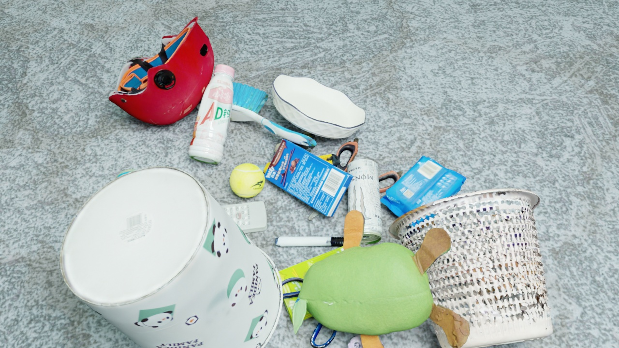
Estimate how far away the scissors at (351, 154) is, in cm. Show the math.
Edges: (312, 211), (399, 178)
Actual span across the view ~ 18.0 cm
Span in the image = sqrt((399 - 312)**2 + (211 - 178)**2) = 93 px
Focal length ~ 440 px
Distance = focal length * actual span / span in the image = 440 * 18.0 / 93 = 85.2 cm
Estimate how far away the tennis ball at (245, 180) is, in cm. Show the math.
Edges: (229, 180), (265, 180)
Actual span across the view ~ 6.8 cm
Span in the image = 265 - 229 = 36 px
Distance = focal length * actual span / span in the image = 440 * 6.8 / 36 = 83.1 cm
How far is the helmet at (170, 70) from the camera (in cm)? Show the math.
Edges: (113, 103), (208, 37)
Actual span across the view ~ 24.0 cm
Span in the image = sqrt((208 - 113)**2 + (103 - 37)**2) = 116 px
Distance = focal length * actual span / span in the image = 440 * 24.0 / 116 = 91.0 cm
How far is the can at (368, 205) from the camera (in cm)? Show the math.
Edges: (362, 158), (366, 243)
Actual span across the view ~ 15.3 cm
Span in the image = sqrt((366 - 362)**2 + (243 - 158)**2) = 85 px
Distance = focal length * actual span / span in the image = 440 * 15.3 / 85 = 79.2 cm
